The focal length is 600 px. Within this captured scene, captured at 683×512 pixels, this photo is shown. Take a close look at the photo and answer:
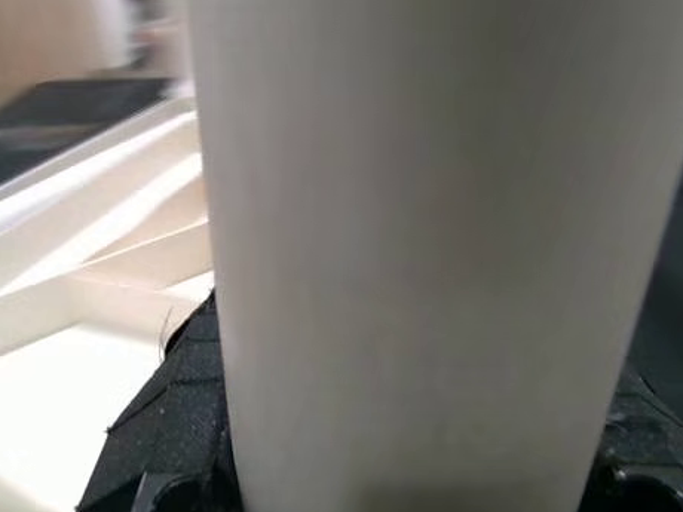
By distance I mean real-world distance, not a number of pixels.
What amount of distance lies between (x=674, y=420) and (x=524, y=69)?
0.143 feet

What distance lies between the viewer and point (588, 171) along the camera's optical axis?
4.8 cm

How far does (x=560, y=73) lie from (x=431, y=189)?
0.01 metres

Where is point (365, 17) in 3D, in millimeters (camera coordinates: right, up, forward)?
(2, 18, 44)

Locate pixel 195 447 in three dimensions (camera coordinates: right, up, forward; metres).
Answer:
(-0.014, -0.019, 0.059)

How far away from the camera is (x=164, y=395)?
6.6 centimetres

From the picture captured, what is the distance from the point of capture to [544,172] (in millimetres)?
48

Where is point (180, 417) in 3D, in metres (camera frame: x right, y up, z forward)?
(-0.017, -0.017, 0.063)

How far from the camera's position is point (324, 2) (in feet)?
0.14

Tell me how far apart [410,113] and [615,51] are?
0.02 metres

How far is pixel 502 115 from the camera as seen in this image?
0.151ft

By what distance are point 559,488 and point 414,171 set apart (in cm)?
3.3

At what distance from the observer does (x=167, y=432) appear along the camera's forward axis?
0.06 m

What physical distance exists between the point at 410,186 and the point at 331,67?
11mm

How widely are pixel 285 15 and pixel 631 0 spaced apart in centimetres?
2.6

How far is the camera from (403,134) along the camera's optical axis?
1.85 inches

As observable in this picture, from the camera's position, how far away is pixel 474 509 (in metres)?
0.05

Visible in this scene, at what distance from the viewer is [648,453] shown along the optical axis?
61 mm
